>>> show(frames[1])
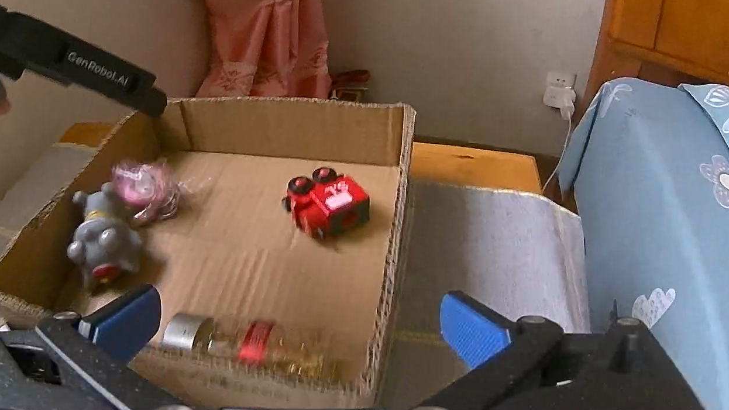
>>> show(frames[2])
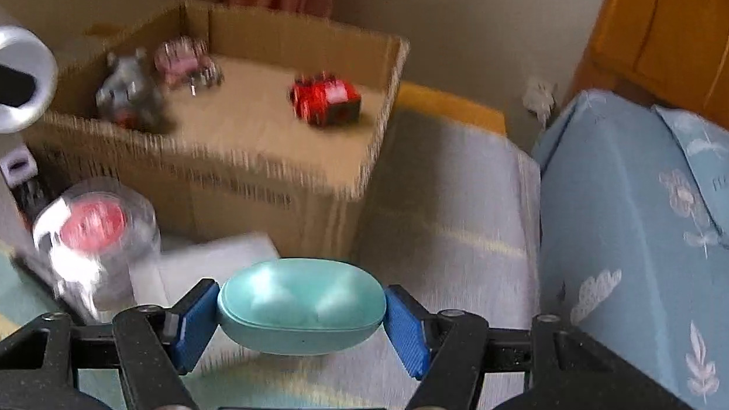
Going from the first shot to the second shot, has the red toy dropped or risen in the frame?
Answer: risen
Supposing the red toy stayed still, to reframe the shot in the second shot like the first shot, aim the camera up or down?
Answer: up
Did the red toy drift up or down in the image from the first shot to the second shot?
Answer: up
